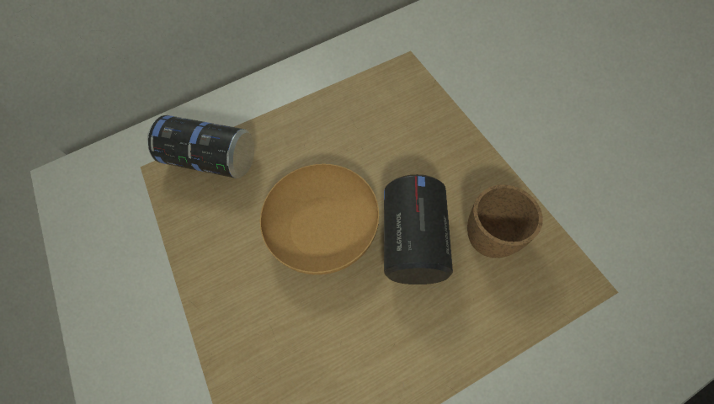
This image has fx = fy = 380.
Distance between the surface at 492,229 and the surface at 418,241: 12.7cm
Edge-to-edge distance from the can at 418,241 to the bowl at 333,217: 0.6cm
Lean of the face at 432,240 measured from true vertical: 70°
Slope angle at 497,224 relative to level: 0°
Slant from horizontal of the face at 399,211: 34°
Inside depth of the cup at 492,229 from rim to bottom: 5.9cm
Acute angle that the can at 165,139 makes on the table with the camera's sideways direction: 14°
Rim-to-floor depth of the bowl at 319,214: 3.6cm
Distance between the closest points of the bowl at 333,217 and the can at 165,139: 5.8cm
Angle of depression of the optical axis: 63°
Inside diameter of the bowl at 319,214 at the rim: 13.9cm
